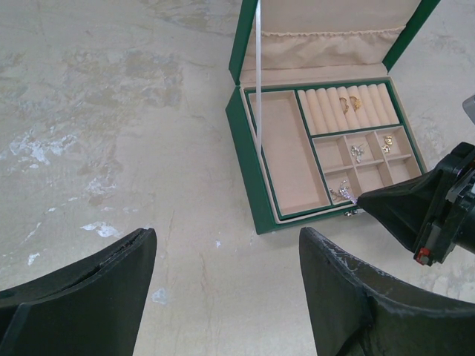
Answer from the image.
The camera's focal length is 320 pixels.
Query: Give three numbers, x, y, z, in cm: the position of the lid relative to the camera, with axes x right, y up, z backward.
Result: (12.3, 17.4, -37.7)
